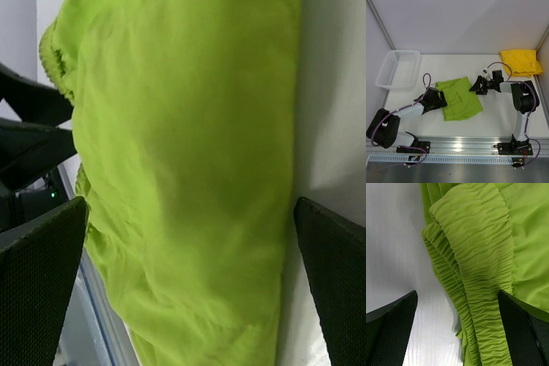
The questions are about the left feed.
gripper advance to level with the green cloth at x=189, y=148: 11 mm
